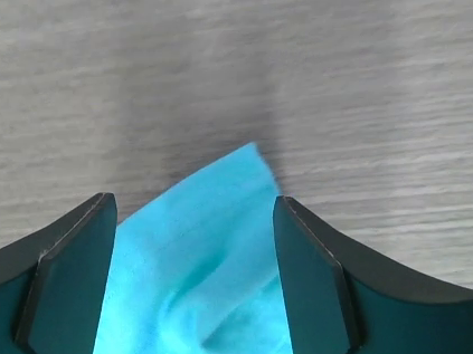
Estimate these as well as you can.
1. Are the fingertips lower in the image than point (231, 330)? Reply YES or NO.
NO
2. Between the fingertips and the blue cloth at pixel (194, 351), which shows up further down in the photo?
the blue cloth at pixel (194, 351)
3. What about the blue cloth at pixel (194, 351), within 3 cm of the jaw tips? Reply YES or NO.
NO
